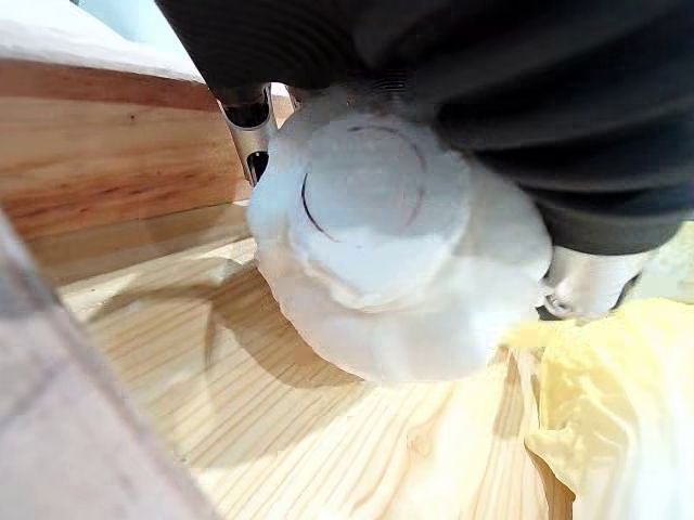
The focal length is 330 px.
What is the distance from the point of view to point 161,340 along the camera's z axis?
109mm

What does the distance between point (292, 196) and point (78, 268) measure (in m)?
0.091

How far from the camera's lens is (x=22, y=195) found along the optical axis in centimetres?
10.8

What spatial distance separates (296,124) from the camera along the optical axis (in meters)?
0.082

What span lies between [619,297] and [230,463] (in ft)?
0.372

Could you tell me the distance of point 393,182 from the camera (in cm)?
7.1

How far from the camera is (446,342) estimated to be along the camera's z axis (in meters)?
0.077

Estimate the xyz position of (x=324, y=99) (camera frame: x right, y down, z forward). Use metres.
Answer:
(-0.008, -0.041, 0.079)

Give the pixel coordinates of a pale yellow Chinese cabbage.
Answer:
[616,406]

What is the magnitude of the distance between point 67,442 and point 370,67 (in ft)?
0.283

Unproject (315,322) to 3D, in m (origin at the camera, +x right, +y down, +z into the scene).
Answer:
(-0.011, 0.014, 0.086)

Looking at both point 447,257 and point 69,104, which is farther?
point 69,104

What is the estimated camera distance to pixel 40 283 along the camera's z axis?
79mm

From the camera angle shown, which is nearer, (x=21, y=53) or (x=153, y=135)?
(x=21, y=53)

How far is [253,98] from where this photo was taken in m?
0.097

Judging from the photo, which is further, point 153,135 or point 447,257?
point 153,135

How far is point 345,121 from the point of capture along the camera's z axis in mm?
76

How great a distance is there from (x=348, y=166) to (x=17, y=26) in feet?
0.478
